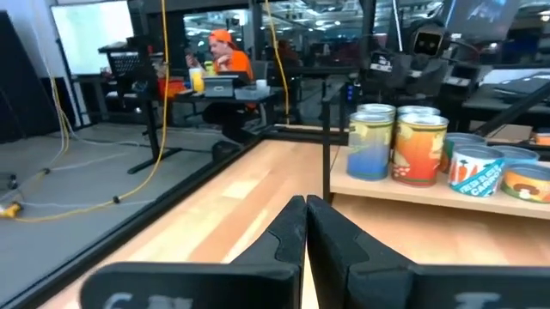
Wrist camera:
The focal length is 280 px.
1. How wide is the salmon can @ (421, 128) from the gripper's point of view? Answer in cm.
About 6.3 cm, judging by the image.
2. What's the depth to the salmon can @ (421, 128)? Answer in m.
Looks like 0.392 m.
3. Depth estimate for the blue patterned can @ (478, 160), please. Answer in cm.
I'd estimate 37.6 cm.
